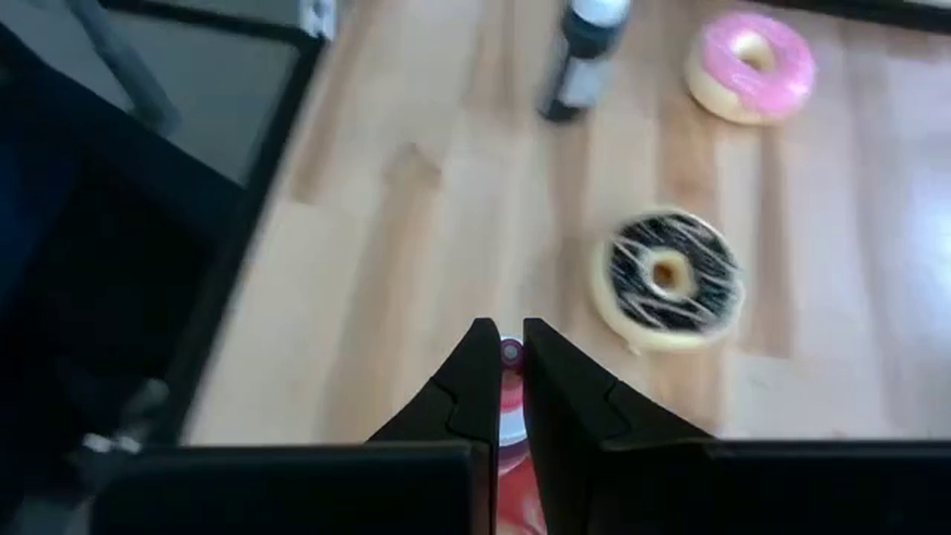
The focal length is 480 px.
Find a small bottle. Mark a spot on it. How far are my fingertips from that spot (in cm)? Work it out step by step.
Where the fingertips would meet: pixel (521, 346), depth ≈ 10.9 cm
Small bottle: pixel (575, 83), depth ≈ 28.3 cm
Forward = object depth - fingertip depth = 28.3 - 10.9 = 17.4 cm
Right of the fingertips ≈ 4.9 cm
Down from the fingertips ≈ -12.4 cm
Distance = sqrt(forward^2 + right^2 + down^2) = sqrt(17.4^2 + 4.9^2 + (-12.4)^2) = 21.9 cm
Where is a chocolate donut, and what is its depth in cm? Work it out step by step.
Position in the image: (669, 290)
Edges: (595, 294), (737, 267)
Size in the image = sqrt((737 - 595)^2 + (294 - 267)^2) = 145 px
Physical size ≈ 7.8 cm
Distance from the camera = focal length * physical size / size in the image = 480 * 7.8 / 145 = 25.8 cm
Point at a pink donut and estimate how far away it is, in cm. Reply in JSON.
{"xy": [754, 54], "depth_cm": 32.1}
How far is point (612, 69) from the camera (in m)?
0.340
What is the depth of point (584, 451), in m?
0.063
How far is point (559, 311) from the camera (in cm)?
27.5
